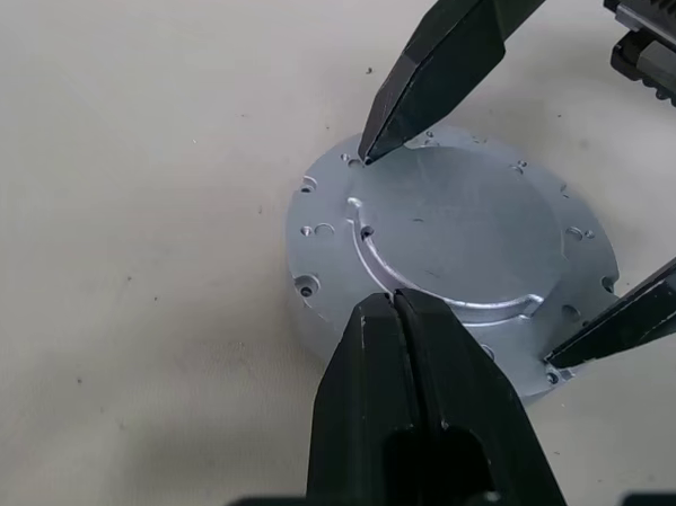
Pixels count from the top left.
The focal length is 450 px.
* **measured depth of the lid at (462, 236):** 12 cm.
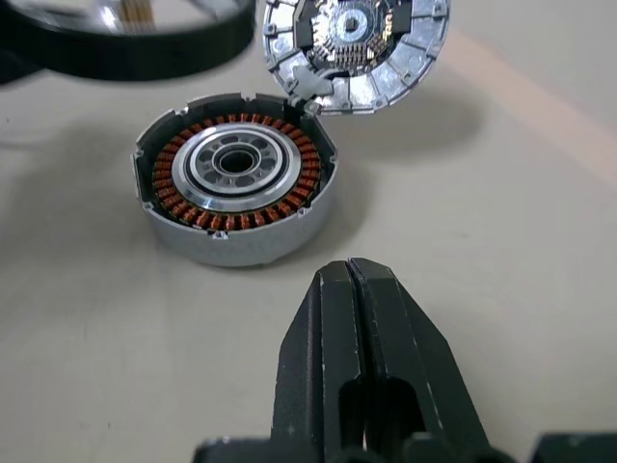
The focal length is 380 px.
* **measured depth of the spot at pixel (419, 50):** 18 cm.
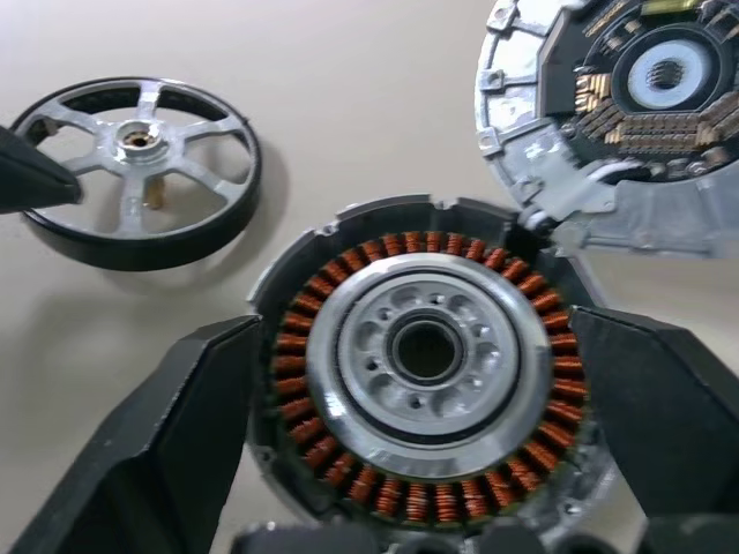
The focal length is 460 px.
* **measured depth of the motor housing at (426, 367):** 12 cm.
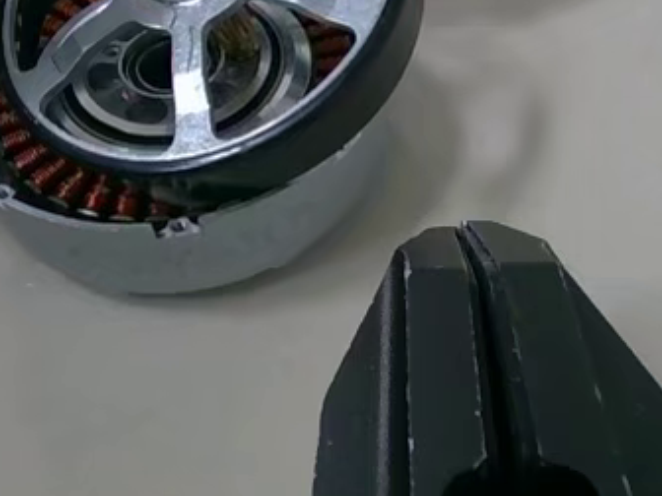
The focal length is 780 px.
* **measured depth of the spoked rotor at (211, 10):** 13 cm.
